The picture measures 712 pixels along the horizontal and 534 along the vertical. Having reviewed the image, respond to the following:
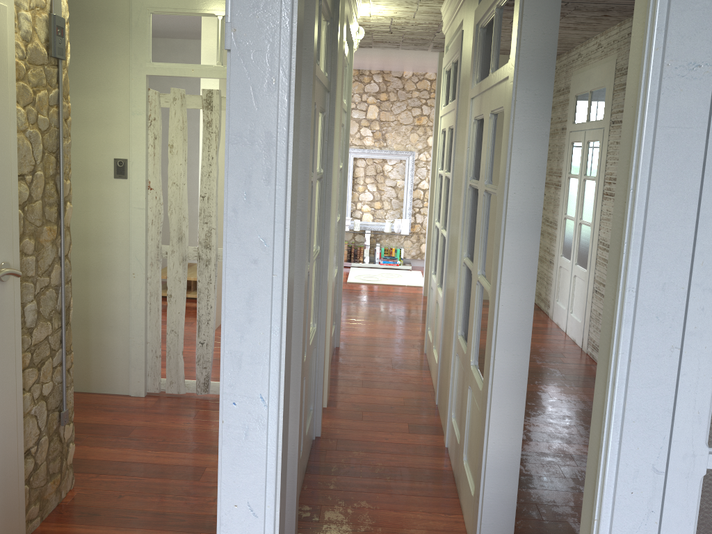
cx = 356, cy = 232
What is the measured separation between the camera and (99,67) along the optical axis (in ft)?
13.1

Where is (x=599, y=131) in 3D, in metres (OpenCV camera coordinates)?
(2.26, -0.93, 5.70)

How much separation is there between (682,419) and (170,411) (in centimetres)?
348

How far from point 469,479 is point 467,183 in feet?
5.13

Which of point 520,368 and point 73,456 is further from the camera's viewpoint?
point 73,456

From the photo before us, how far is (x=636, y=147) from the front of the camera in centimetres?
120

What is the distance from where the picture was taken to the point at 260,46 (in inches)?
46.2

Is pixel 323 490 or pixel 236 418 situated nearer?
pixel 236 418

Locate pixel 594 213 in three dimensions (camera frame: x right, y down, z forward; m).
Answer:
(2.22, -0.18, 5.71)

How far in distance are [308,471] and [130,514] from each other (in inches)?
36.7

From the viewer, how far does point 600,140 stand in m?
5.67

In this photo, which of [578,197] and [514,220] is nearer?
[514,220]

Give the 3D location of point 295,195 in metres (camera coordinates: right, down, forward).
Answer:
(-0.13, -0.08, 1.30)

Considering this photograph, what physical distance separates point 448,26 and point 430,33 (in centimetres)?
140

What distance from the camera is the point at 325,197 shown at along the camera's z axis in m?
3.57

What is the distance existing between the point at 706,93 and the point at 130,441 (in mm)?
3505

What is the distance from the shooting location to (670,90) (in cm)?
115

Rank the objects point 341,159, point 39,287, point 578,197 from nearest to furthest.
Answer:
1. point 39,287
2. point 341,159
3. point 578,197

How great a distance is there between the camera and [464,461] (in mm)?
3106

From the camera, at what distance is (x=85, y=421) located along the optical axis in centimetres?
386

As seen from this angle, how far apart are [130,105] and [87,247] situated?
1.00 meters

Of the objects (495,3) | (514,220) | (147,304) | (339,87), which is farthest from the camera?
(147,304)

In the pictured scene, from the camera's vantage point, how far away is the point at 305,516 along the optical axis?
2967 millimetres
